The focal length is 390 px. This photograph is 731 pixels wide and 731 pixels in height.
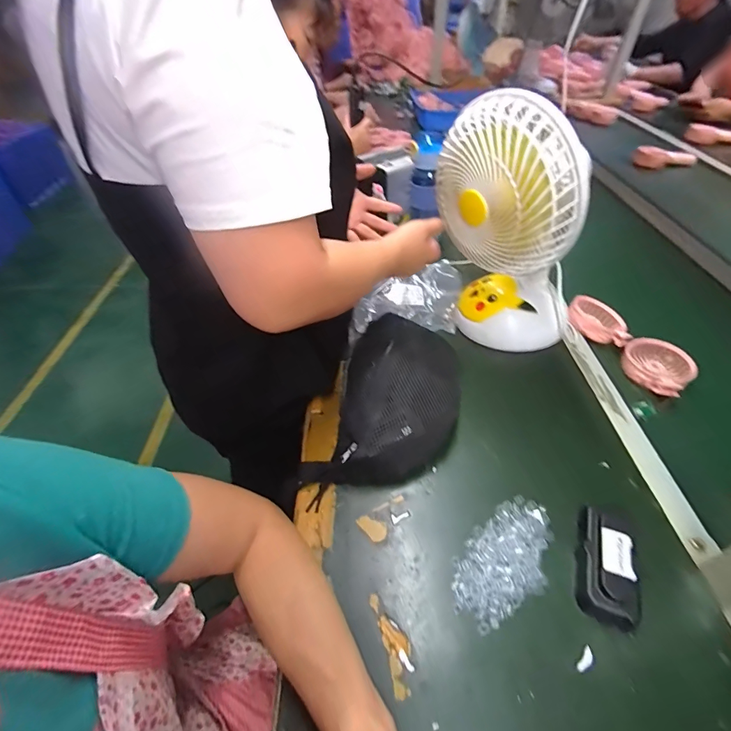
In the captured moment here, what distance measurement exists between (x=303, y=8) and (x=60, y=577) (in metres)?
1.065

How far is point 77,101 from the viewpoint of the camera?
286 millimetres

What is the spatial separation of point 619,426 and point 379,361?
33.3 cm

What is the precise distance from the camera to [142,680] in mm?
244

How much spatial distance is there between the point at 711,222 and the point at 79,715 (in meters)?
1.543

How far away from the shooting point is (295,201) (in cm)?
30.0

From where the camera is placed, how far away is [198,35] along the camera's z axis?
0.239 m

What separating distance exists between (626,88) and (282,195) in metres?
2.133

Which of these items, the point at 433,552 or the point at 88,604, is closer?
the point at 88,604

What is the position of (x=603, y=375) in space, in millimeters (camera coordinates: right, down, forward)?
(353, 15, 579)

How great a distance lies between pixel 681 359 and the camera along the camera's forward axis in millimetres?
597

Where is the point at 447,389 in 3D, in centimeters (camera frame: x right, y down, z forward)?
(10.7, 3.1, 50.9)

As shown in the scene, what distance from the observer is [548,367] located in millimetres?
598

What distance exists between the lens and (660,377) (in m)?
0.557

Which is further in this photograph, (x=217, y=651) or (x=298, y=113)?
(x=217, y=651)

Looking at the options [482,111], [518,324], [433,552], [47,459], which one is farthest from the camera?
[518,324]

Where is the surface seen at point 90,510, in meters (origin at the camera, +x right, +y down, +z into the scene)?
(-0.153, 0.081, 0.217)

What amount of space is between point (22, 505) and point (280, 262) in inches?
8.64

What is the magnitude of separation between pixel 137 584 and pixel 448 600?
276mm

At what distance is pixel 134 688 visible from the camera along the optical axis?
0.773 ft

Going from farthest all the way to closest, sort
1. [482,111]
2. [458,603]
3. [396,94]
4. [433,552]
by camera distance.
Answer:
1. [396,94]
2. [482,111]
3. [433,552]
4. [458,603]

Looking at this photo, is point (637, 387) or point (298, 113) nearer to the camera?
point (298, 113)

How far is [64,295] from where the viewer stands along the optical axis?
1.933 m
